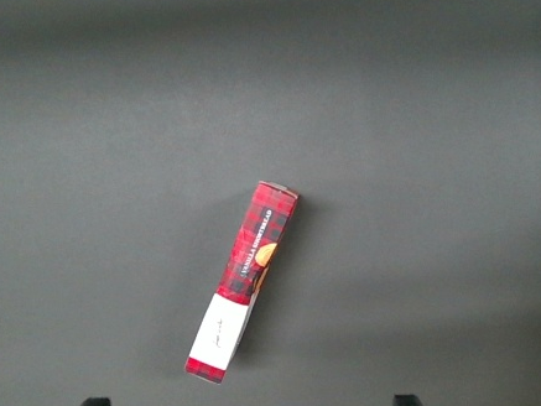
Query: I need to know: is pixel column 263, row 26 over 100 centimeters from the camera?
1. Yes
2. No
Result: 2
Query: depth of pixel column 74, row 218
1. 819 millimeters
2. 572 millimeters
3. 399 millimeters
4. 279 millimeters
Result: 2
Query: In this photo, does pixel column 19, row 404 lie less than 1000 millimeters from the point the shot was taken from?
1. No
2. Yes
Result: 2
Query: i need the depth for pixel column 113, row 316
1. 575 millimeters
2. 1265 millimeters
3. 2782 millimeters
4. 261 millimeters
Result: 1
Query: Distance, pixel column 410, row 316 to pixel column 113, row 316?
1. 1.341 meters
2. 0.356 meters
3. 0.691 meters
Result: 2
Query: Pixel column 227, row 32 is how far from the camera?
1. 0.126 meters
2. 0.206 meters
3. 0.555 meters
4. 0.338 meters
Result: 3
